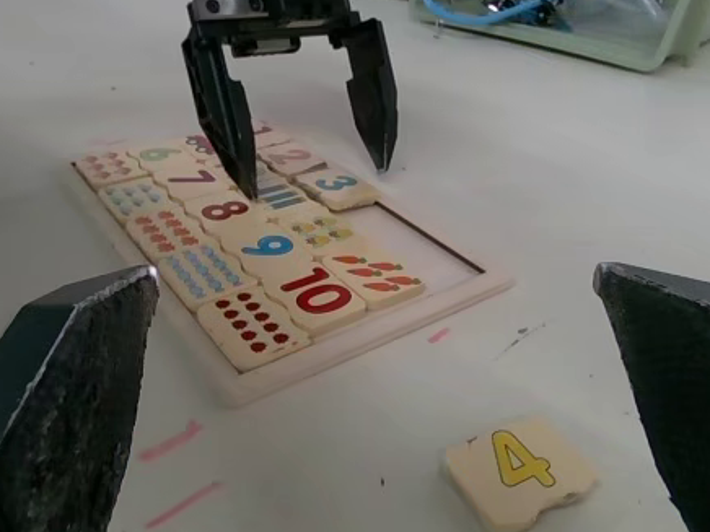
> Before I do anything, I need to know how wide the tile at (517, 472) is. Answer in m. Just the number.
0.025
> In this picture, how far from the camera is the puzzle board in m? Just the number.
0.248
> How far does the camera sit from the tile at (517, 472) in m? Just the number.
0.172
> Taking depth into account, what's the distance between the tile at (517, 472) and the puzzle board at (310, 274) in m? Just the number.
0.107
